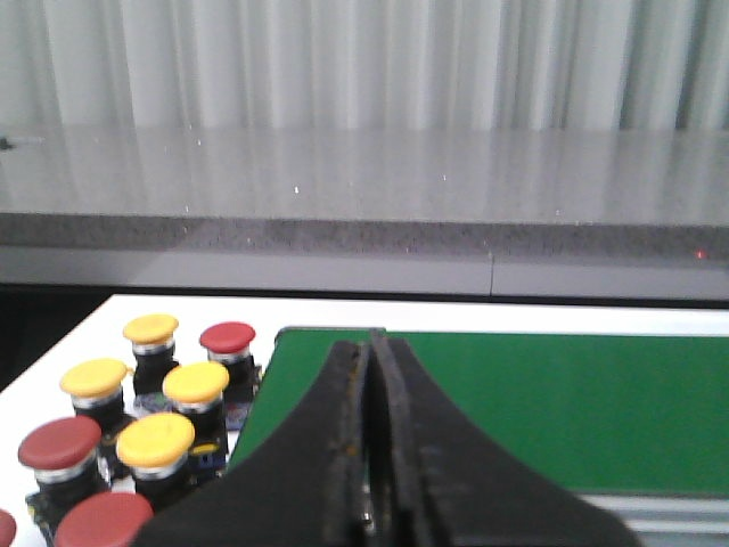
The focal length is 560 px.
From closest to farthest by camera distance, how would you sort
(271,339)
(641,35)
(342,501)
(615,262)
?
(342,501), (271,339), (615,262), (641,35)

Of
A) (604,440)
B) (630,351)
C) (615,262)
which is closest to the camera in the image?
(604,440)

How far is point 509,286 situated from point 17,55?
109.5 cm

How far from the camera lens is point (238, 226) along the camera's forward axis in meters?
0.585

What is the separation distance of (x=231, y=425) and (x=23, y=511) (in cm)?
13.2

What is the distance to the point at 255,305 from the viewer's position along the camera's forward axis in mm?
592

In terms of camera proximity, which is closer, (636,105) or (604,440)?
(604,440)

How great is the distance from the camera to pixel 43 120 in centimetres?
118.5

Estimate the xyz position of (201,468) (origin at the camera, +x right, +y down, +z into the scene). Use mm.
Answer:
(-101, 136, 346)

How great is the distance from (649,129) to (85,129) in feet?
3.699

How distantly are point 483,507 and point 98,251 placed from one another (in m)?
0.633

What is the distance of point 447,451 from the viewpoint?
0.242 ft

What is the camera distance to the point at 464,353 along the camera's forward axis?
1.232ft

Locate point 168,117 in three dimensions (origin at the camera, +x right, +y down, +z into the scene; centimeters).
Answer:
(-40.1, -26.5, 114.1)

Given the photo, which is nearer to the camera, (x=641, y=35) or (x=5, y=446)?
(x=5, y=446)

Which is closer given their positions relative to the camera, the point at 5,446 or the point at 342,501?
the point at 342,501

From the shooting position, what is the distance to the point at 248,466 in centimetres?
7.0

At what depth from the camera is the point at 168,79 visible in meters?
1.114

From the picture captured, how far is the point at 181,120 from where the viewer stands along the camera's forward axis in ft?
3.758

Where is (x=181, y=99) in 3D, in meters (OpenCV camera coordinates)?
(-0.370, -0.299, 1.129)

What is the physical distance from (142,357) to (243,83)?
827 mm

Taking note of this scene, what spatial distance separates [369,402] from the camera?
11.6 centimetres

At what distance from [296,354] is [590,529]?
12.95 inches
